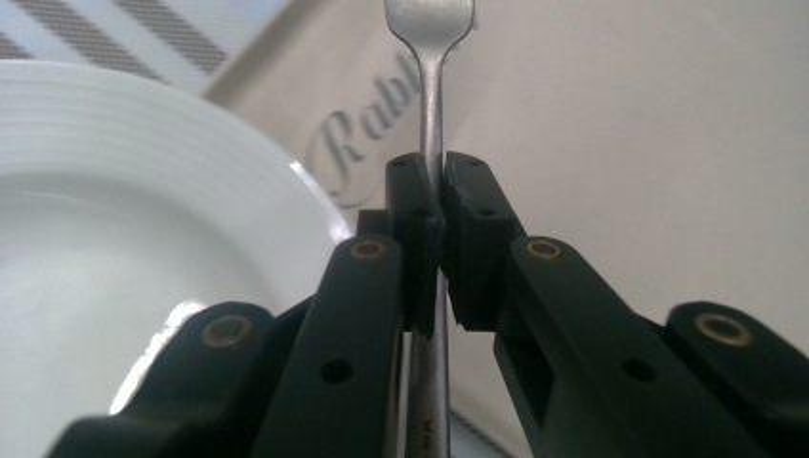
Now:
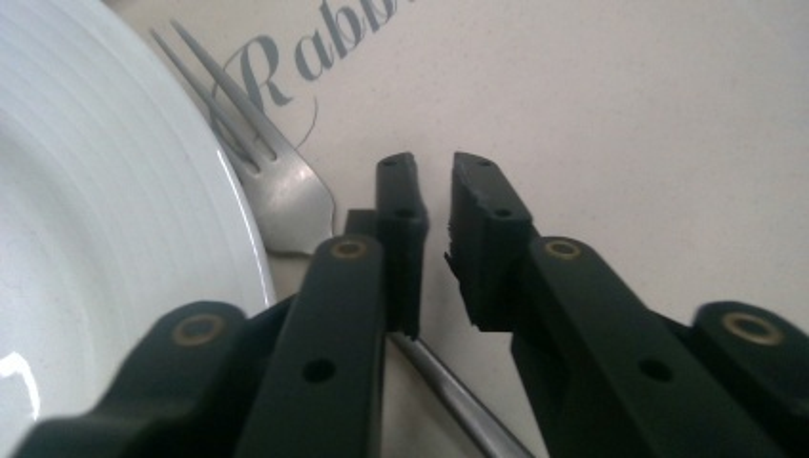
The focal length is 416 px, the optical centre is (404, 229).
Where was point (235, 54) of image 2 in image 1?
[319, 128]
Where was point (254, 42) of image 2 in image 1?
[332, 117]
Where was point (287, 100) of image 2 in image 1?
[361, 157]
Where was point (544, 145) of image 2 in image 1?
[556, 166]
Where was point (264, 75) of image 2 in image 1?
[342, 141]
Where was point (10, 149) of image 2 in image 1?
[203, 228]
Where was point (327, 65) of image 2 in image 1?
[387, 126]
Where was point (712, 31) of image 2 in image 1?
[686, 53]
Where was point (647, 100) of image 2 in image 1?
[636, 118]
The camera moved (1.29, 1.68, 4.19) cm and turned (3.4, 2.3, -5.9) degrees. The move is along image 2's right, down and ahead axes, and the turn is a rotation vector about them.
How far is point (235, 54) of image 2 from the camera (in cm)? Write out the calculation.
Same point in image 1: (319, 128)
Lens distortion: small
With the camera's turn undone = (319, 128) rotated by (-3.4, -2.3, 5.9) degrees = (312, 144)
Disparity in y = 144 - 54 = 90 px
Pixels from centre = 144 - 229 = -85 px
Depth = (focal length · move down - pixels from centre · move ahead) / disparity = (416 · 1.68 - (-85) · 4.19) / 90 = (698.88 - (-356.15)) / 90 = 1055.03 / 90 = 11.7 cm
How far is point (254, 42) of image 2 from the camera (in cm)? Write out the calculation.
Same point in image 1: (332, 117)
Lens distortion: small
With the camera's turn undone = (332, 117) rotated by (-3.4, -2.3, 5.9) degrees = (326, 135)
Disparity in y = 135 - 42 = 93 px
Pixels from centre = 135 - 229 = -94 px
Depth = (focal length · move down - pixels from centre · move ahead) / disparity = (416 · 1.68 - (-94) · 4.19) / 93 = (698.88 - (-393.86)) / 93 = 1092.74 / 93 = 11.7 cm
